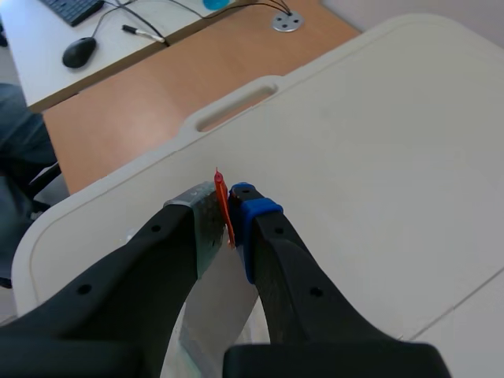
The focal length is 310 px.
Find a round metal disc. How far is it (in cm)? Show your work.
Position in the image: (283, 20)
Endpoints: (272, 22), (302, 22)
Size in pixels = 302 - 272 = 30 px
True size ≈ 7.3 cm
Depth = focal length · true size / size in pixels = 310 · 7.3 / 30 = 75.4 cm
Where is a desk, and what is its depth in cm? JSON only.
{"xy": [35, 66], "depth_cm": 77.2}
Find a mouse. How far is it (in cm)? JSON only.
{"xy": [77, 53], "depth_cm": 73.7}
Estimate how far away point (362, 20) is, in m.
0.656
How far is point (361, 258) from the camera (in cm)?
24.9
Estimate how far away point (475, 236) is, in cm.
24.2
